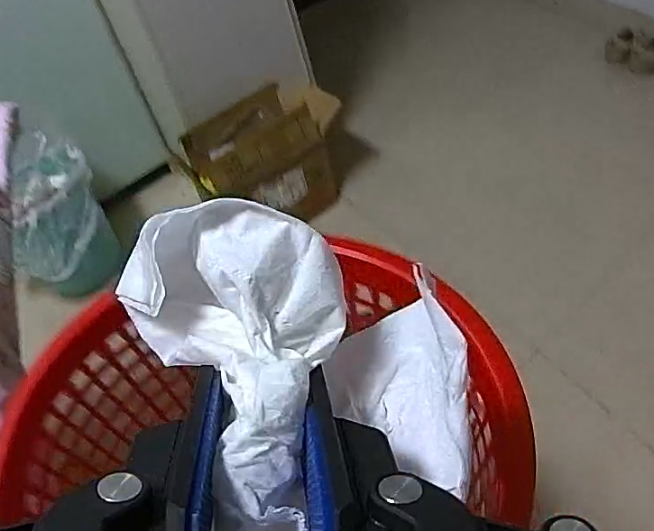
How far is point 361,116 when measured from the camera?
4.782 feet

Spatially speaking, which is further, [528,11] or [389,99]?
[528,11]

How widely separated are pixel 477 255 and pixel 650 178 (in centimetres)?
48.1

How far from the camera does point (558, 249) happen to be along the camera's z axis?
3.399 feet

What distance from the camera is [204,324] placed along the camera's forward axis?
12.0 centimetres

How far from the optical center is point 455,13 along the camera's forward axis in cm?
179.3

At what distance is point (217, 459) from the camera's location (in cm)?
9.5

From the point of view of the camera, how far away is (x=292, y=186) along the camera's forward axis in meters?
1.140

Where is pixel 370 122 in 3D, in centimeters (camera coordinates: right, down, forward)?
(11.8, -37.5, 142.8)

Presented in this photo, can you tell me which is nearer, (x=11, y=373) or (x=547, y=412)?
(x=11, y=373)

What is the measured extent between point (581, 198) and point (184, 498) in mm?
1193

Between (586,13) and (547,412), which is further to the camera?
(586,13)

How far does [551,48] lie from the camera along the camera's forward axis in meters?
1.530

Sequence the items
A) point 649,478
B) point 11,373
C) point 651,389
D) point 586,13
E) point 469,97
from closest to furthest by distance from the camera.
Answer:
point 11,373 → point 649,478 → point 651,389 → point 469,97 → point 586,13

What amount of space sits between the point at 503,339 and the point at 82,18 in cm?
109.9

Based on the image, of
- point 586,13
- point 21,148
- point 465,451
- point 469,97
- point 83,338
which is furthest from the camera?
point 586,13

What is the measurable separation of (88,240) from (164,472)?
113.1 cm

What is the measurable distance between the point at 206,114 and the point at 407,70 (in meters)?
0.722

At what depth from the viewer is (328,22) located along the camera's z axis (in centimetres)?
191.0

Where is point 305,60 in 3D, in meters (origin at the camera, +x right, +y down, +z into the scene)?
(-0.041, -0.454, 1.177)

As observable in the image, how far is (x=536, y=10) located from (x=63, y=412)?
197.5cm

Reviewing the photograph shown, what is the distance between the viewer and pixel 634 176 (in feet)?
3.664

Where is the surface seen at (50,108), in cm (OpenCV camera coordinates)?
(-63.5, -36.7, 114.0)
